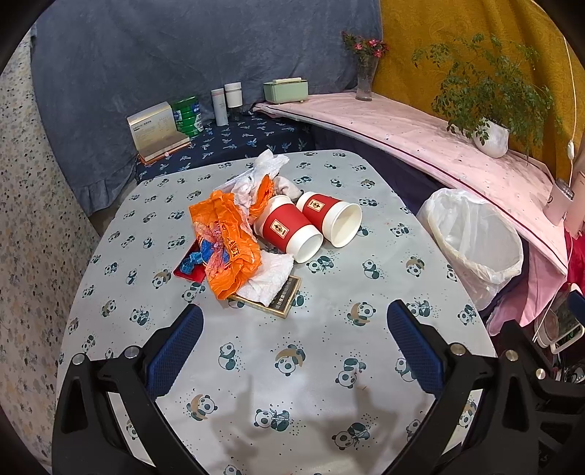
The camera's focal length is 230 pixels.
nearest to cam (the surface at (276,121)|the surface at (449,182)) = surface at (449,182)
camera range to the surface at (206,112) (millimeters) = 913
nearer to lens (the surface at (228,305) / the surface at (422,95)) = surface at (228,305)
